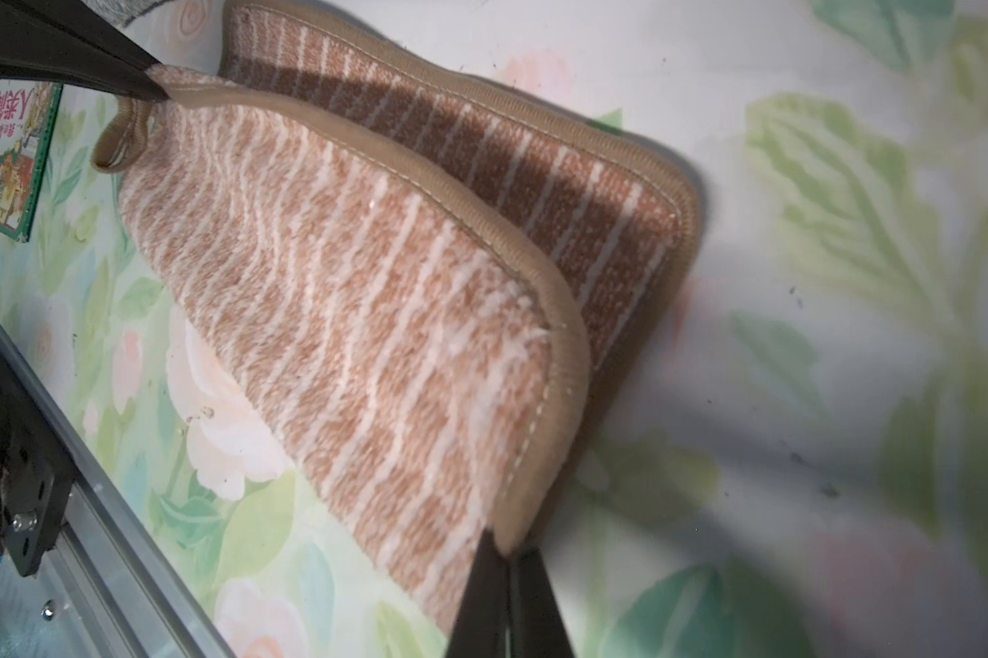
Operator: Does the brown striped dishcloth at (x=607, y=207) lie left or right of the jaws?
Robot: I'd say right.
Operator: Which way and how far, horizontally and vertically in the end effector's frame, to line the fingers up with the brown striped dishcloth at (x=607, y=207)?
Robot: It's 31 millimeters to the right and 50 millimeters up.
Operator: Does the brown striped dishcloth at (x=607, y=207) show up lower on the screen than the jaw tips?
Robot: No.
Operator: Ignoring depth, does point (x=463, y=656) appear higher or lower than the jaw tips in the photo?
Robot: Point (x=463, y=656) is lower in the photo.
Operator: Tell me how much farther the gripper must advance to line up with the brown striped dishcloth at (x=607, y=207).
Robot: Close to 59 millimeters.
